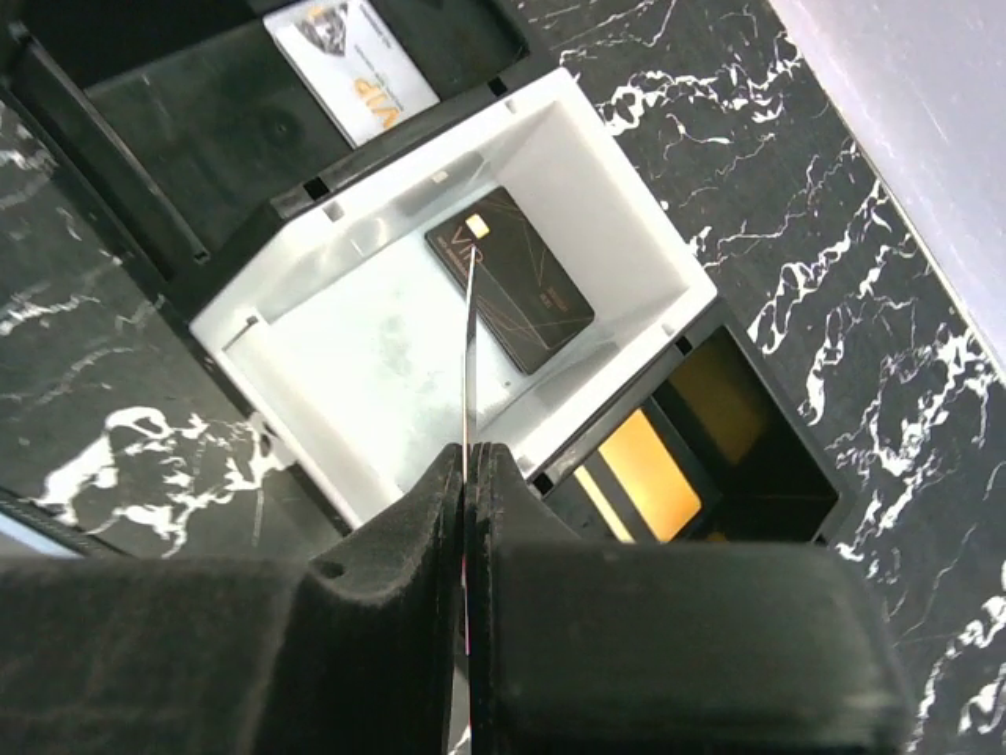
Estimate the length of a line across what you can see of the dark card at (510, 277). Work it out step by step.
Actual size ≈ 8.4 cm
Opposite edges: (463, 211), (560, 346)
Apparent size = √((560 - 463)² + (346 - 211)²) = 166 px
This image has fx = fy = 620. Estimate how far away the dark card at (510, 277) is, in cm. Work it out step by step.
Depth = focal length · actual size / apparent size = 620 · 8.4 / 166 = 31.4 cm
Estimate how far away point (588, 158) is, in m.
0.264
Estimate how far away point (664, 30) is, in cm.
39.8
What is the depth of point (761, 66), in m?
0.430
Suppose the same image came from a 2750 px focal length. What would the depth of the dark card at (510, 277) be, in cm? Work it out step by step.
Depth = focal length · actual size / apparent size = 2750 · 8.4 / 166 = 139.2 cm
